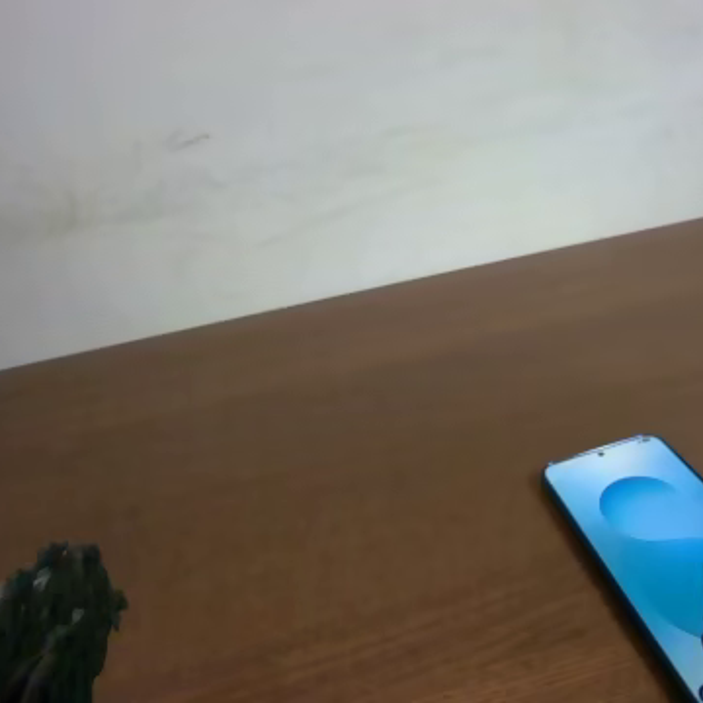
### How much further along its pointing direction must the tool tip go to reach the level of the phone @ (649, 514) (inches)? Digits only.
7.1

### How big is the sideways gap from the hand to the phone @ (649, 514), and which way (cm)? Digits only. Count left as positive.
-12.0

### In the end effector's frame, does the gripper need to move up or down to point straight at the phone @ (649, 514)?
down

